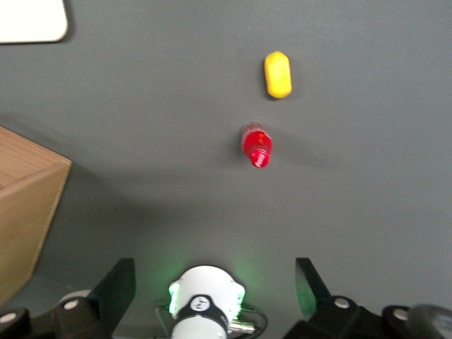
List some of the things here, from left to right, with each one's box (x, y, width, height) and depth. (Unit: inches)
wooden box: [0, 127, 71, 178]; 19.2 in
red bottle: [242, 121, 31, 47]; 16.7 in
yellow block: [264, 51, 28, 48]; 18.9 in

